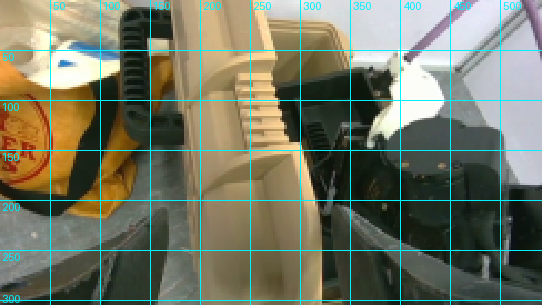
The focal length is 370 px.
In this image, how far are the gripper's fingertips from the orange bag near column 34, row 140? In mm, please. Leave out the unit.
397
